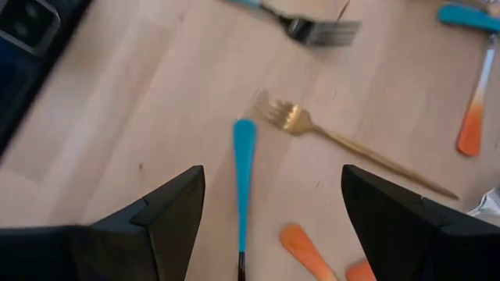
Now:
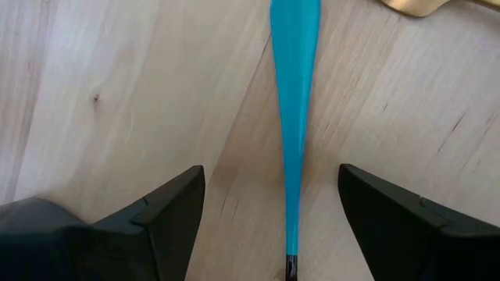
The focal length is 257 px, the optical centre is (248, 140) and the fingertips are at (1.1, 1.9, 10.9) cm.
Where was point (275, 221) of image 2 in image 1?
[233, 232]
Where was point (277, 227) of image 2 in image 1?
[234, 235]
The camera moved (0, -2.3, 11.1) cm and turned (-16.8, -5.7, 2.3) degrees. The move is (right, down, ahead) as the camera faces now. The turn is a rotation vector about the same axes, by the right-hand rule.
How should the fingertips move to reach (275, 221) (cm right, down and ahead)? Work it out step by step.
Match in image 1: (233, 232)
Lens distortion: small
Without the rotation = (233, 232) rotated by (16.8, 5.7, -2.3) degrees = (261, 153)
Parallax in y = 153 − 221 = -68 px
Pixels from centre = 153 − 140 = 13 px
Depth = (focal length × move down − pixels from centre × move ahead) / parallax = (257 × (-2.3) − 13 × 11.1) / (-68) = (-591.1 − 144.3) / (-68) = -735.4 / (-68) = 10.8 cm
Right of the camera = (x − centre x) × depth / focal length = (275 − 248) × 10.8 / 257 = 1.1 cm
Down from the camera = (y − centre y) × depth / focal length = (221 − 140) × 10.8 / 257 = 3.4 cm
From the fingertips = (right, down, depth) − fingertips = (1.1, 3.4, 10.8) − (1.1, 1.9, 10.9) = (0.0, 1.5, -0.1) cm
Between the fingers? maybe
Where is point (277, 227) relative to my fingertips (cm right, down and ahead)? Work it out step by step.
Match in image 1: (234, 235)
Lens distortion: small
Without the rotation = (234, 235) rotated by (16.8, 5.7, -2.3) degrees = (262, 156)
Parallax in y = 156 − 227 = -71 px
Pixels from centre = 156 − 140 = 16 px
Depth = (focal length × move down − pixels from centre × move ahead) / parallax = (257 × (-2.3) − 16 × 11.1) / (-71) = (-591.1 − 177.6) / (-71) = -768.7 / (-71) = 10.8 cm
Right of the camera = (x − centre x) × depth / focal length = (277 − 248) × 10.8 / 257 = 1.2 cm
Down from the camera = (y − centre y) × depth / focal length = (227 − 140) × 10.8 / 257 = 3.7 cm
From the fingertips = (right, down, depth) − fingertips = (1.2, 3.7, 10.8) − (1.1, 1.9, 10.9) = (0.1, 1.8, -0.1) cm
Between the fingers? maybe
